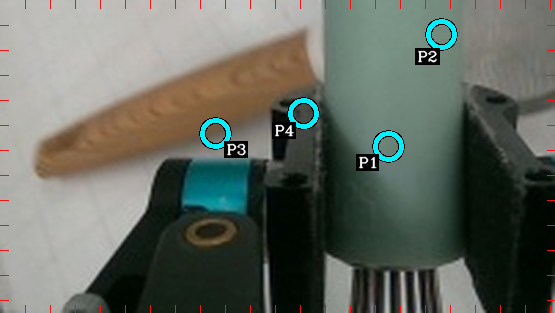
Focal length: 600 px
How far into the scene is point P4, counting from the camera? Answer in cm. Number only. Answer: 9.8
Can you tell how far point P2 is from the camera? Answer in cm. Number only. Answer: 9.1
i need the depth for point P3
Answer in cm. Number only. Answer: 20.6
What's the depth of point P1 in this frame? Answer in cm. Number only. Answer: 9.4
